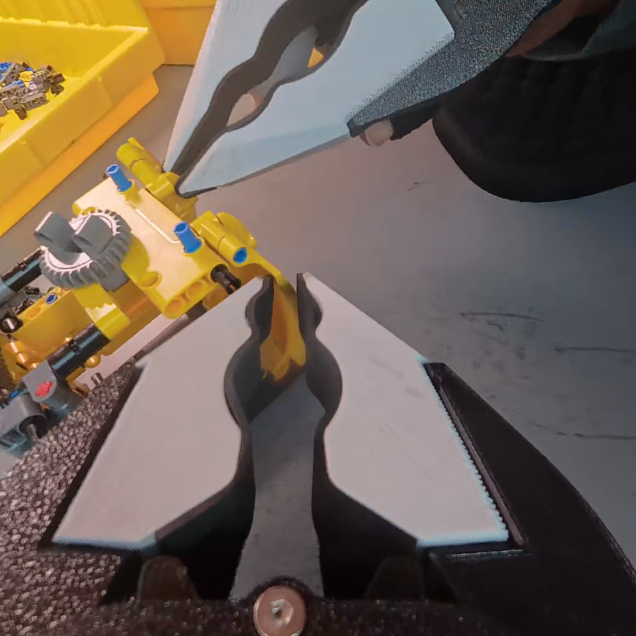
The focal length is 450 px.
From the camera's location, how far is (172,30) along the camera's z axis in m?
0.387

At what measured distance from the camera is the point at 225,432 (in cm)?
7.9

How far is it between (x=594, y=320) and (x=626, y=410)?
0.134ft

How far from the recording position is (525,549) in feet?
0.211

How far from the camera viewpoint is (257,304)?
11.8 centimetres

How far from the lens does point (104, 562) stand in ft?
0.192

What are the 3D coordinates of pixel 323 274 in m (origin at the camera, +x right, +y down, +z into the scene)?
(0.002, -0.023, 0.247)

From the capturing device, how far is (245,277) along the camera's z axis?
14.9cm

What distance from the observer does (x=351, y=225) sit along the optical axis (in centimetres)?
26.3

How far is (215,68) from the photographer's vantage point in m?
0.149

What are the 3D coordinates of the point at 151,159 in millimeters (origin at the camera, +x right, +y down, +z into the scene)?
(-62, -58, 164)

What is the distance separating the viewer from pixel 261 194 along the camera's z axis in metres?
0.294

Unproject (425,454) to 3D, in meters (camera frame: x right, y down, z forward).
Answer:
(0.018, 0.023, 0.077)
